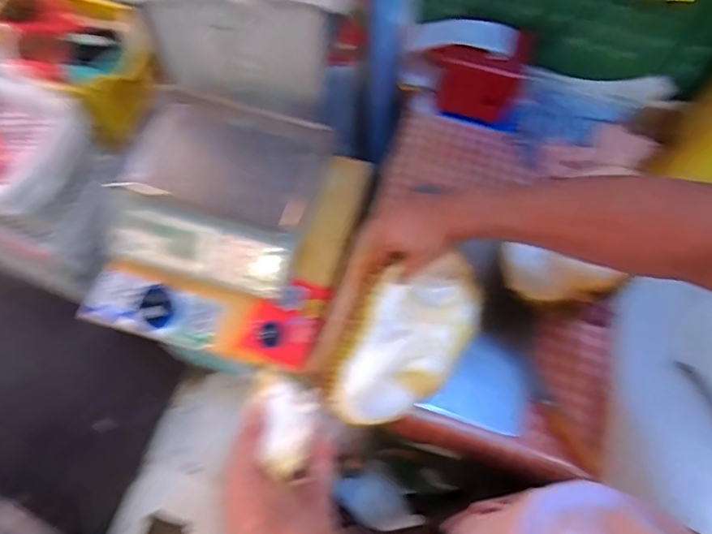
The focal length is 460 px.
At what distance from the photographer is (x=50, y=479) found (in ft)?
4.007

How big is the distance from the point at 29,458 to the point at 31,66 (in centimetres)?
100.3

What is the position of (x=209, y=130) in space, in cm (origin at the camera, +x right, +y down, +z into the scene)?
(-31.6, -29.5, 100.3)

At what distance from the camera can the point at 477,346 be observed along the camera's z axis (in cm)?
62.8

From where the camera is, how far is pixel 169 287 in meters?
0.834

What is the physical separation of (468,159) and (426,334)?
0.382 m

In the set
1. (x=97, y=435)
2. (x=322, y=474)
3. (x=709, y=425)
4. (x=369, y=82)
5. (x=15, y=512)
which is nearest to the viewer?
(x=322, y=474)

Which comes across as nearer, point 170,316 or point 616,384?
point 616,384

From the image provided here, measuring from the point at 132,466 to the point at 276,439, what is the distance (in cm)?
116.8

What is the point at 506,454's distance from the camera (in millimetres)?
619

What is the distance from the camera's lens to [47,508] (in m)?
1.198

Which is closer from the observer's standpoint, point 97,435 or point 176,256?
point 176,256

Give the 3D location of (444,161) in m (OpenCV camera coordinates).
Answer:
(0.154, -0.184, 0.807)

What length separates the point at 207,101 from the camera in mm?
858

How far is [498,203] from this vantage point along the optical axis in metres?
0.443

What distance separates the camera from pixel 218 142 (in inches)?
40.19

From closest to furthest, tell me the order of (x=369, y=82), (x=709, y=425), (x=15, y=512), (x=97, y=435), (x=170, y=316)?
(x=709, y=425) → (x=170, y=316) → (x=369, y=82) → (x=15, y=512) → (x=97, y=435)

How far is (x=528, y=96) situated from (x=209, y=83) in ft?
2.046

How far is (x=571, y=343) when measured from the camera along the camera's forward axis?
665 millimetres

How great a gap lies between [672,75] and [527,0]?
0.297 m

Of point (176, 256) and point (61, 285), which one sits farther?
point (61, 285)

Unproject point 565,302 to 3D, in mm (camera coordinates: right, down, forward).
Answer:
(252, 42, 558)

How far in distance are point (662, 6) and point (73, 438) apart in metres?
1.598
